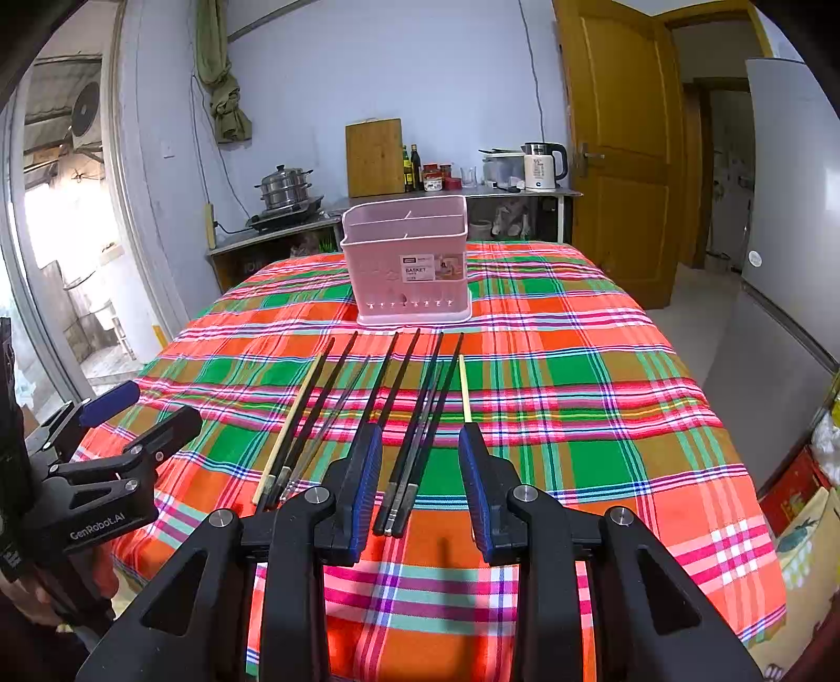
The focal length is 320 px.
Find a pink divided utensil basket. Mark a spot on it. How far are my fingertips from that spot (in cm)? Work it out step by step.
Where the fingertips would meet: at (420, 441), depth ≈ 12.9 cm
Pink divided utensil basket: at (403, 247), depth ≈ 34.8 cm
Forward = object depth - fingertip depth = 34.8 - 12.9 = 21.9 cm
Right of the fingertips ≈ -1.7 cm
Down from the fingertips ≈ -15.4 cm
Distance = √(forward² + right² + down²) = √(21.9² + (-1.7)² + (-15.4)²) = 26.8 cm
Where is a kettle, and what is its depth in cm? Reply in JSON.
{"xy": [541, 178], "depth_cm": 123.1}
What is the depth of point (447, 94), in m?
1.36
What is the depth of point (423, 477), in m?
0.22
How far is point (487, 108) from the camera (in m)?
1.40
